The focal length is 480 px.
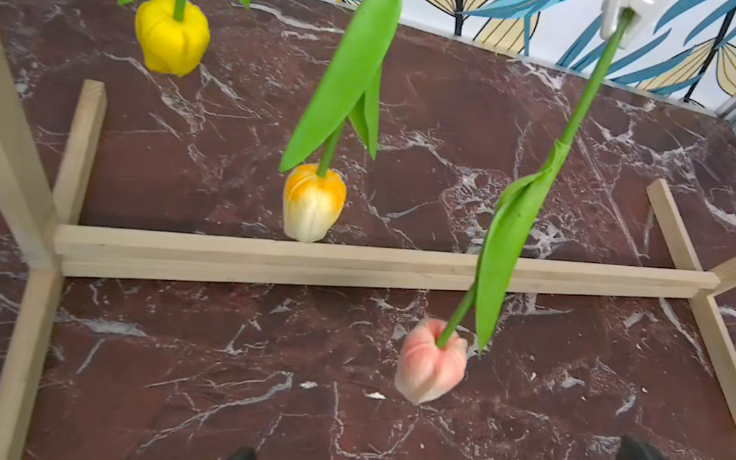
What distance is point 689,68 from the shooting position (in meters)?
0.685

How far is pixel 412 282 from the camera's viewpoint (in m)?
0.404

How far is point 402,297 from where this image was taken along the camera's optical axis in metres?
0.413

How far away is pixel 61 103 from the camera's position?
0.409 metres

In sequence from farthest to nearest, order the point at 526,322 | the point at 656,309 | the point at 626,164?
the point at 626,164 > the point at 656,309 > the point at 526,322

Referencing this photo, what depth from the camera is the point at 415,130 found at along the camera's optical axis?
50.5 centimetres

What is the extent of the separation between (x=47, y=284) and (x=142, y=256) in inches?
2.02

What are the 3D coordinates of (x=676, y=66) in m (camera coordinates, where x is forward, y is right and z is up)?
(0.685, 0.492, 0.242)

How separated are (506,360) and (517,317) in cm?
4.2

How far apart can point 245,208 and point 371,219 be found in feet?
0.350

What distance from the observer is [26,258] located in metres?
0.313

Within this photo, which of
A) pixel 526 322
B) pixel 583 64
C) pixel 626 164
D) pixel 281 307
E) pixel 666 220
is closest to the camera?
pixel 281 307

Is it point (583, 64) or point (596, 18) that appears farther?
point (583, 64)

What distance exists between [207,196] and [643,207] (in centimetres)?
49.3

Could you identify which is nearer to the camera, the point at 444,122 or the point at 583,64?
the point at 444,122

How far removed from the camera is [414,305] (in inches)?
16.22

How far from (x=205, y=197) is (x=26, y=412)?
0.543ft

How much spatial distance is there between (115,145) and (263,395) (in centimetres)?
21.5

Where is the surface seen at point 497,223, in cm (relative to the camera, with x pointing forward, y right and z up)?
(21.0, 5.9, 0.3)

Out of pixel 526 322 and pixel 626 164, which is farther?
pixel 626 164

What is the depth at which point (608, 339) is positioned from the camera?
45.3 cm

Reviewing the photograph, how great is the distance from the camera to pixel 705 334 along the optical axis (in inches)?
19.14

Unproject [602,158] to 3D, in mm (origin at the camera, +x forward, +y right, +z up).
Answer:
(577, 303, 86)
